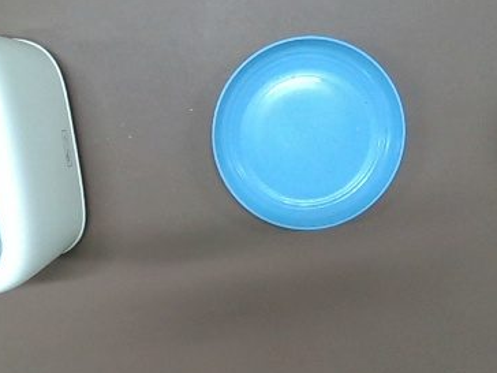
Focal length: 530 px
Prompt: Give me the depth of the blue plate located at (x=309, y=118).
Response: 55.8cm.

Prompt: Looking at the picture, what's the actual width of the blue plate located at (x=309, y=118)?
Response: 19.7cm.

